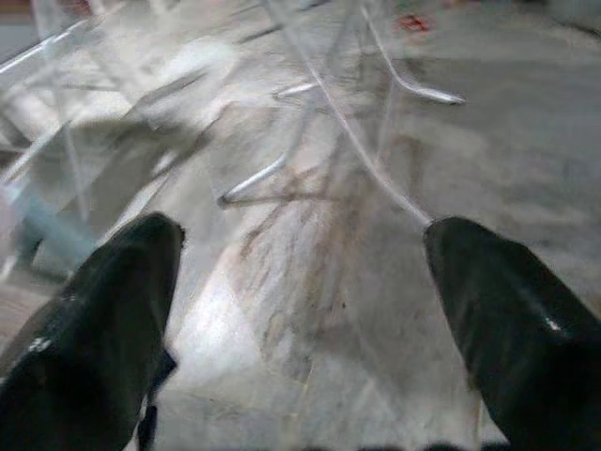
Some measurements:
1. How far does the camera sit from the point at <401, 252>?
890 millimetres
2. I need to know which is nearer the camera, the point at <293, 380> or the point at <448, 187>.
the point at <293, 380>
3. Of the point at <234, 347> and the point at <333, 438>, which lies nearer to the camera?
the point at <333, 438>
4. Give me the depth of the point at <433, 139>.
1097 millimetres
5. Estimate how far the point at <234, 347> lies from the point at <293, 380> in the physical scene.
148 millimetres
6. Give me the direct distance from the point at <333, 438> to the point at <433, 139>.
817 millimetres
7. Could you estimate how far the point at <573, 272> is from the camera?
810 millimetres
